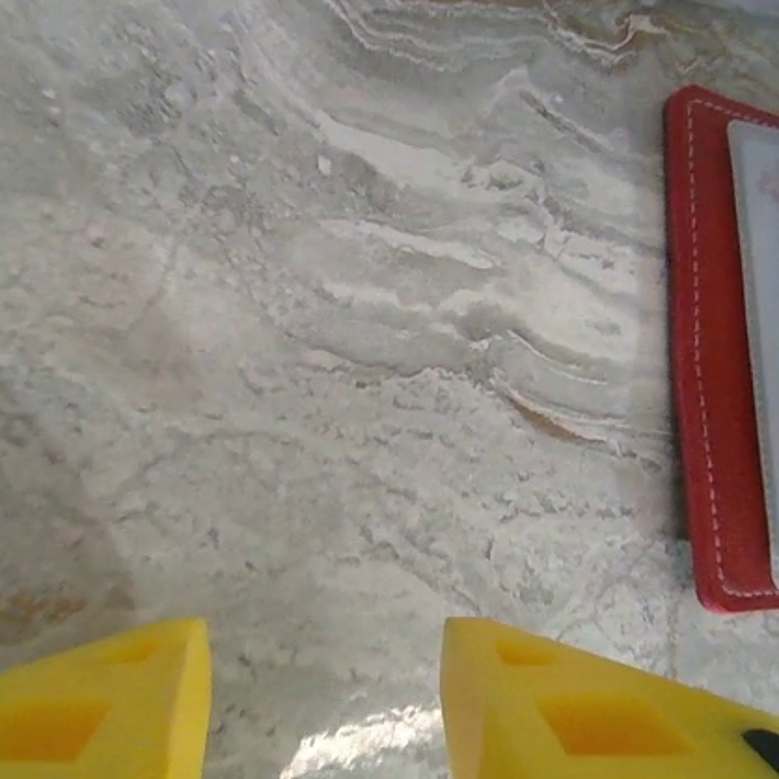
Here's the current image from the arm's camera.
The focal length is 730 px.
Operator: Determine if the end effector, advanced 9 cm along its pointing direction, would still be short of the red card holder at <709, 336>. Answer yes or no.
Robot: no
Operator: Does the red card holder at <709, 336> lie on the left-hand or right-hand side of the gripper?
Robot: Pretty sure it's right.
